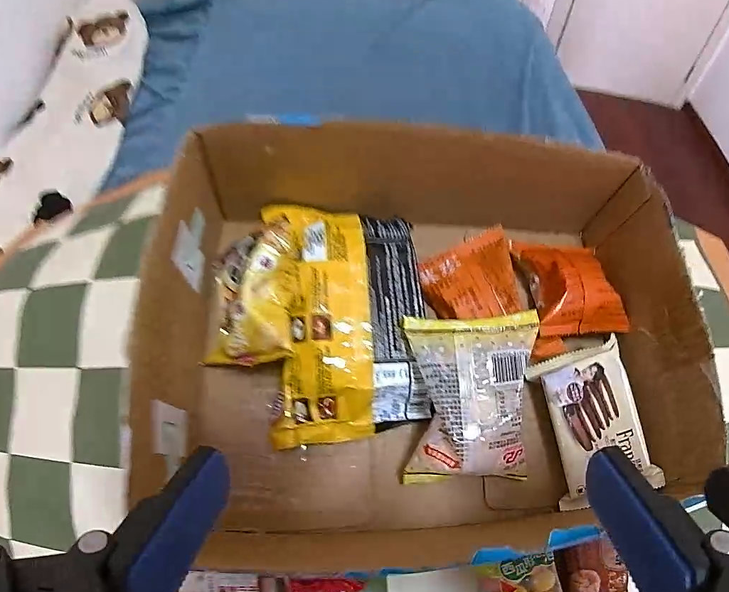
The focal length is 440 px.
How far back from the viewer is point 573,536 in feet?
0.545

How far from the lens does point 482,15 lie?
1.091 meters

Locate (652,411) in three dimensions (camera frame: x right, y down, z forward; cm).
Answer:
(20.4, 8.1, 25.5)

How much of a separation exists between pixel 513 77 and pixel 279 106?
0.569m

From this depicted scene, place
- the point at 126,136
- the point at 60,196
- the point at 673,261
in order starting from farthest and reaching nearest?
the point at 126,136 → the point at 60,196 → the point at 673,261

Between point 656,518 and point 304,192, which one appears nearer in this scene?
point 656,518

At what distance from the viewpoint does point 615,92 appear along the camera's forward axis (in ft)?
5.447

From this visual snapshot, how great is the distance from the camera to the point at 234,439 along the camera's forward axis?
274 mm

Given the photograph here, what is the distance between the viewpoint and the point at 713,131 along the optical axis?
1.482m

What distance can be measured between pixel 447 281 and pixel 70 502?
332 millimetres

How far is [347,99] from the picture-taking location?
3.064ft

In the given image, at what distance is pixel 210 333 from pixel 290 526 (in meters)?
0.143

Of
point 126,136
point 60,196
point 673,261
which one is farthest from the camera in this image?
point 126,136

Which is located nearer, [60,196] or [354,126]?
[354,126]

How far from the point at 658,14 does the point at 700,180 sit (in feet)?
2.495

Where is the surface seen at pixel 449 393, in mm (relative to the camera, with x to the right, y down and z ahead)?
(50, 58, 253)

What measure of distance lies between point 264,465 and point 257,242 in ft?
0.476

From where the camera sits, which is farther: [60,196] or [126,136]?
[126,136]

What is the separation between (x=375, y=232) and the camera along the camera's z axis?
308 millimetres

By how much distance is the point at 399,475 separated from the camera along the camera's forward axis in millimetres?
271

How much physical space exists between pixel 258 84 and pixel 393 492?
0.992 meters

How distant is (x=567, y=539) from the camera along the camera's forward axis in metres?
0.165

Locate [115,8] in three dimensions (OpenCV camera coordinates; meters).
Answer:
(-0.759, -0.856, 0.931)
